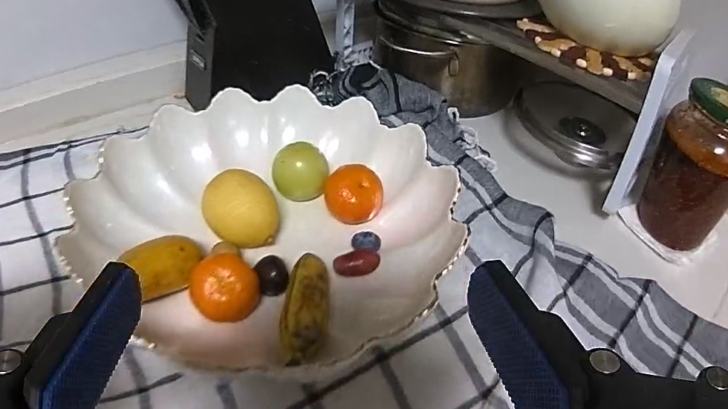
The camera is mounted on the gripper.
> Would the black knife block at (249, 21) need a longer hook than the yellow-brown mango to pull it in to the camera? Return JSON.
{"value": "yes"}
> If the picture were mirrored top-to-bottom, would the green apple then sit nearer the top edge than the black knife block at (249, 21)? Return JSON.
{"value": "yes"}
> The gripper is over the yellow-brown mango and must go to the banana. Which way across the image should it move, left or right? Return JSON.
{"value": "right"}
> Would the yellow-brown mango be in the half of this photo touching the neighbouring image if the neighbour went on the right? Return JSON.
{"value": "no"}
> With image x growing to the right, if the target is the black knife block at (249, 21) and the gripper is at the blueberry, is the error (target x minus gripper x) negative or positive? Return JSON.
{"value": "negative"}
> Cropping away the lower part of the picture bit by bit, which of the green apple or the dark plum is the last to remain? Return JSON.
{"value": "the green apple"}
